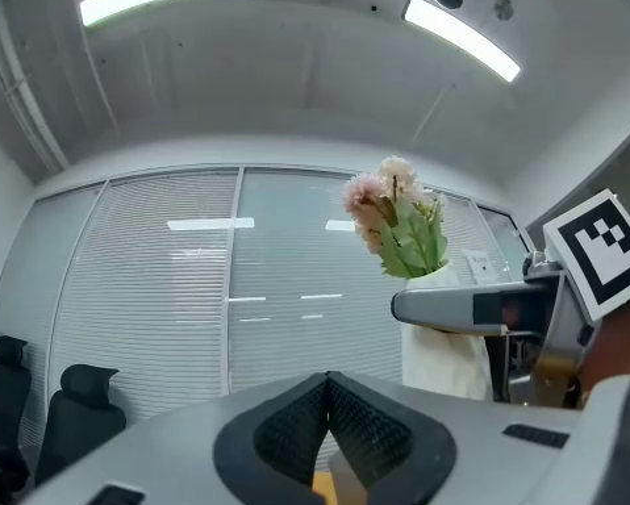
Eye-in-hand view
Does the spot at pixel (354,296) fall at a range of less than 2000 mm from the camera?
Answer:
yes
Where in the image can you see the flowers?
Answer:
(399,224)
